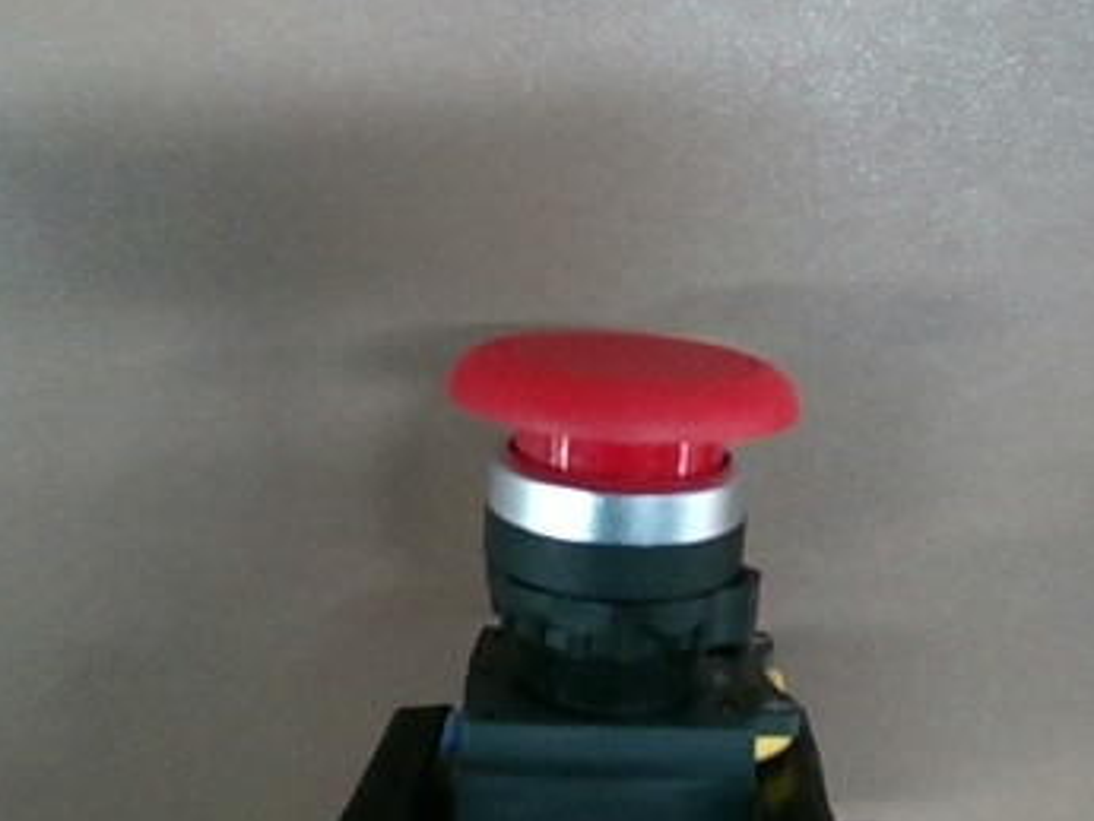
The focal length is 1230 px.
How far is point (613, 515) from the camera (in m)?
0.124
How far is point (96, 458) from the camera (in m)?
0.168
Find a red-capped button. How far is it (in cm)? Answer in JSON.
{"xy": [619, 407], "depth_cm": 12.4}
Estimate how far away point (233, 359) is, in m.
0.167
